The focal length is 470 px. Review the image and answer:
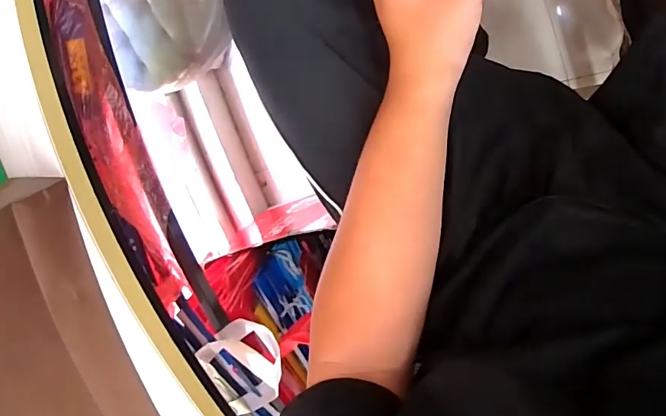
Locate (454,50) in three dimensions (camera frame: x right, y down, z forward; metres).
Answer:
(0.079, -0.109, 0.303)

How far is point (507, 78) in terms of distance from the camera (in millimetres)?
382

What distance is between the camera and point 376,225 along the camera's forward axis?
0.336 metres

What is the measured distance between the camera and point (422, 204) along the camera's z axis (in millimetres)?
334

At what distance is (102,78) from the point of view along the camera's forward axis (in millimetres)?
466

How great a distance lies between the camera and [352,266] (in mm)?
347

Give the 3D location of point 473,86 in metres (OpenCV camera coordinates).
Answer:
(0.115, -0.103, 0.374)

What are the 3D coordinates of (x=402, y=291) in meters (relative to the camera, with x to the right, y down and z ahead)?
(0.050, 0.061, 0.337)

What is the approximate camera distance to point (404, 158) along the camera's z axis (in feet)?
1.065

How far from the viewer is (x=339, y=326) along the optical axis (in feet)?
1.154

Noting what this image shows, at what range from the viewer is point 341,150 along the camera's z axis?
38.1 centimetres

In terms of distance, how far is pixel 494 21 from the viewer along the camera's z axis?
820mm
